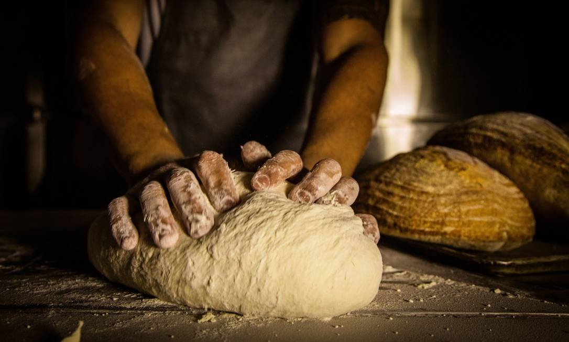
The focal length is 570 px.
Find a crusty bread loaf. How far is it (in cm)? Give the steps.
Pixel: (446, 201)
Endpoints: (359, 182), (533, 219)
Size in the image = sqrt((533 - 359)^2 + (219 - 182)^2) = 178 px
True size ≈ 29.2 cm
Distance = focal length * true size / size in the image = 570 * 29.2 / 178 = 93.5 cm
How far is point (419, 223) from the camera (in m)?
0.91
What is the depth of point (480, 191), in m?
0.92
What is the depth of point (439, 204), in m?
0.91
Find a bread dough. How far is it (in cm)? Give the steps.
Pixel: (253, 258)
Endpoints: (90, 258), (381, 261)
Size in the image = sqrt((381 - 90)^2 + (261 - 258)^2) = 291 px
True size ≈ 30.0 cm
Distance = focal length * true size / size in the image = 570 * 30.0 / 291 = 58.8 cm
